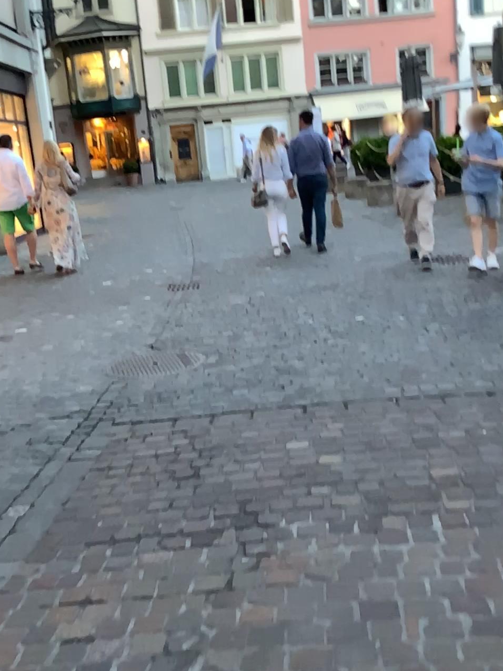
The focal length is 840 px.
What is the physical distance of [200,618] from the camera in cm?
243

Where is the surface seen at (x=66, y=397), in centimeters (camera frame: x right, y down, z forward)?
(-108, 36, 491)

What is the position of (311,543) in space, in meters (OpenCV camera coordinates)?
(0.20, 0.69, 2.80)

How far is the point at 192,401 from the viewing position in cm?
458

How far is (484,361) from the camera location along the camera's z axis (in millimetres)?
4675

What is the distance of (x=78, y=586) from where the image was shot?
8.91 feet

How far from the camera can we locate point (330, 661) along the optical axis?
2151mm

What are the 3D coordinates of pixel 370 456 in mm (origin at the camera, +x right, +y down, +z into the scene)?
(494, 504, 3508)

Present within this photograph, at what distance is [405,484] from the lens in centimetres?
319

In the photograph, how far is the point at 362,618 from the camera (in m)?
2.33

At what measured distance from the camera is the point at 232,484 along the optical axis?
3391 mm

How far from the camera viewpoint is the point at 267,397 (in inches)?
177
